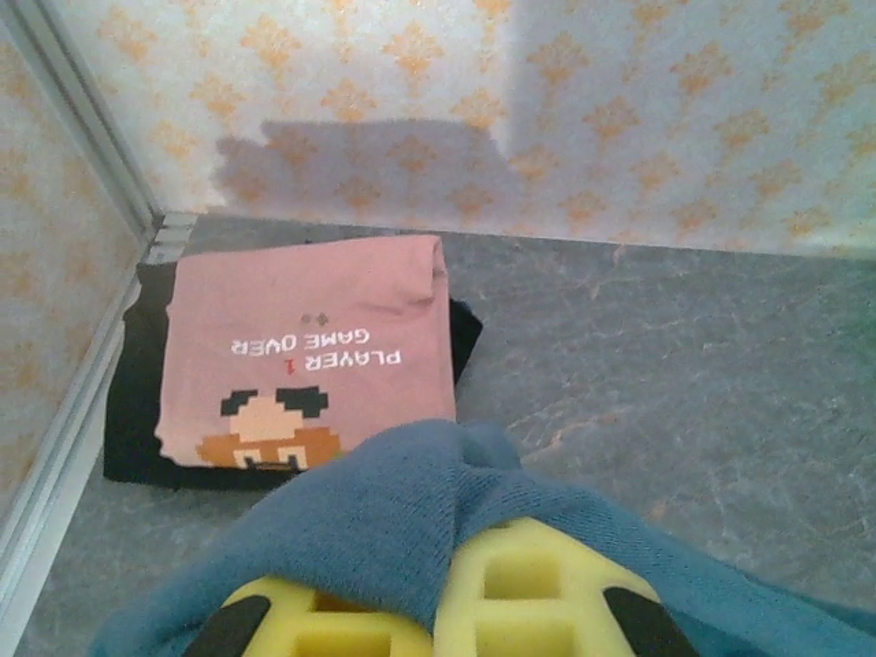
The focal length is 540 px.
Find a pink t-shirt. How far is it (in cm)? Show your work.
Position in the image: (305, 349)
Endpoints: (165, 367), (449, 346)
Apparent span = √((449 - 165)² + (367 - 346)²) = 285 px
Actual span ≈ 23.5 cm
Depth = focal length × actual span / apparent span = 540 × 23.5 / 285 = 44.5 cm
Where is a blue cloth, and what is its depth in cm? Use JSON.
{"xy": [448, 482], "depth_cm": 7.7}
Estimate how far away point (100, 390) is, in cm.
57.9
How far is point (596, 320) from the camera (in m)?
0.626
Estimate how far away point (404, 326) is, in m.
0.473
